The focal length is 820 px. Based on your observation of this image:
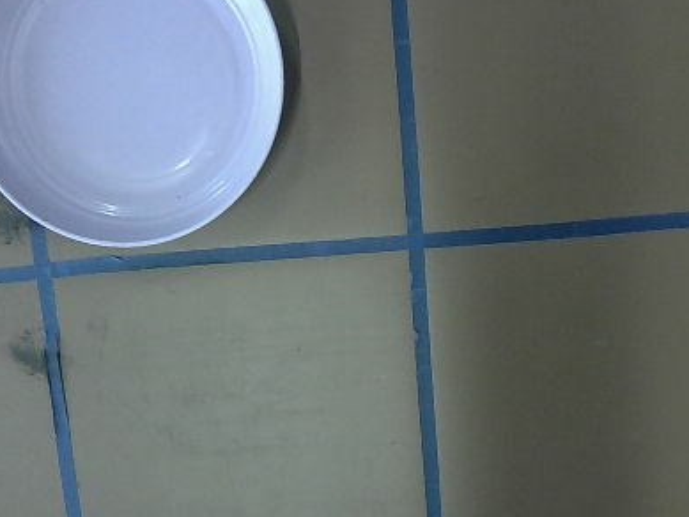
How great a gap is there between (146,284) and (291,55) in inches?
6.74

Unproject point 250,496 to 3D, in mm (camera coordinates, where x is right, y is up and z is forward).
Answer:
(-62, -157, 541)

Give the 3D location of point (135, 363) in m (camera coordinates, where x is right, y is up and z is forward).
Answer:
(-0.135, -0.068, 0.536)

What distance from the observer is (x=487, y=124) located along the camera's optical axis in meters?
0.495

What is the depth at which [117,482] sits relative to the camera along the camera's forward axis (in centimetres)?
54.8

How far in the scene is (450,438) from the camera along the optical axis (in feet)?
1.716

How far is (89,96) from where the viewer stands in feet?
1.680

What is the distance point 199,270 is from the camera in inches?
20.61

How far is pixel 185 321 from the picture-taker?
0.529 metres

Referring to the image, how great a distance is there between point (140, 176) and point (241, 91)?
0.084 metres

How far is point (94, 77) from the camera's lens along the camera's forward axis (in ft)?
1.673

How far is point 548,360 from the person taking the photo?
511 millimetres

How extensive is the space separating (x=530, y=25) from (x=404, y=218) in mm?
138

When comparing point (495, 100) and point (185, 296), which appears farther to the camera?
point (185, 296)

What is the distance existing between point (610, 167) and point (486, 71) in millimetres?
95

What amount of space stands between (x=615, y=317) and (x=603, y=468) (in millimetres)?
98

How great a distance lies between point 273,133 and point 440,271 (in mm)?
133

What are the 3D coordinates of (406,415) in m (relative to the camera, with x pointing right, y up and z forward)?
(0.040, -0.100, 0.524)

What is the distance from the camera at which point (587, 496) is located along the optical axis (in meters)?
0.520
